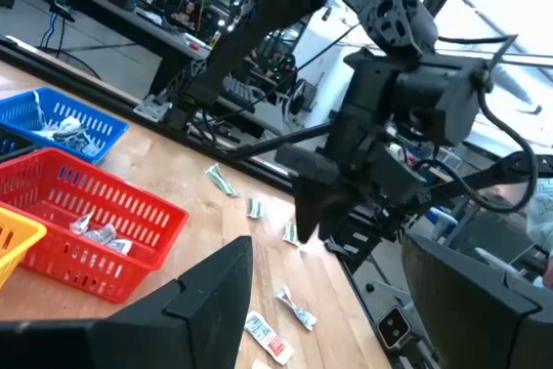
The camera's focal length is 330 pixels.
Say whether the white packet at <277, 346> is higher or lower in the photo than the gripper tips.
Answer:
lower
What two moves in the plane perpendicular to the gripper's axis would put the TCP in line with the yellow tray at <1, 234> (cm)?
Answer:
left 21.7 and down 5.4
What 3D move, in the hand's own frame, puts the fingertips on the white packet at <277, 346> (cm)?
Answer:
left 2.8, down 21.1 and forward 16.5
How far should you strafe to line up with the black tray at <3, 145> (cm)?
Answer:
left 29.3
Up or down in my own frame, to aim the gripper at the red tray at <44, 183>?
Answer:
down
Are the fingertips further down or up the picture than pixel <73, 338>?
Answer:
up
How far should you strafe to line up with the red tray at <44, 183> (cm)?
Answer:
left 26.3
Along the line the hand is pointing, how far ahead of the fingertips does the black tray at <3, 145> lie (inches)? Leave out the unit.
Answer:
8.5
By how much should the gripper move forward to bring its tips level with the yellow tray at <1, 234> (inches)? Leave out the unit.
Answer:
4.3
